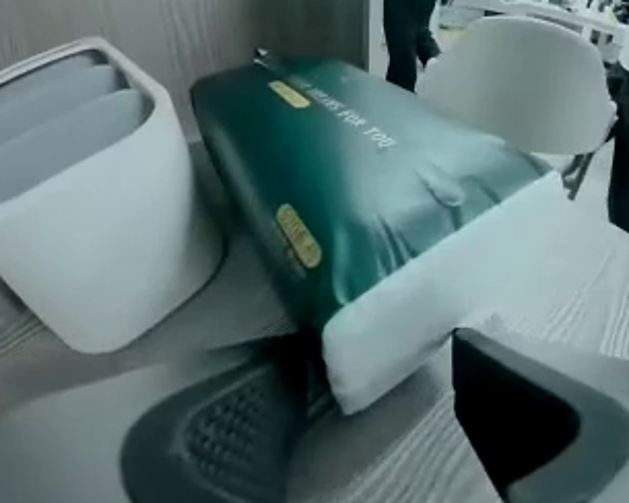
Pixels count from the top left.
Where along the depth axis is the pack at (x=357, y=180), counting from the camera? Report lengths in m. 0.084 m
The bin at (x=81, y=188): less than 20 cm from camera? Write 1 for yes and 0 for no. 1
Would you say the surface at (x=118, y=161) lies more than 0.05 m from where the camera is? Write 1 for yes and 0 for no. 1
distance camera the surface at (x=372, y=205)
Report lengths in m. 0.080 m
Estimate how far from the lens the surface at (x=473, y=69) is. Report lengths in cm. 48.4 cm
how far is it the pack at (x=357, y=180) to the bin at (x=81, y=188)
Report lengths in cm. 9.0 cm
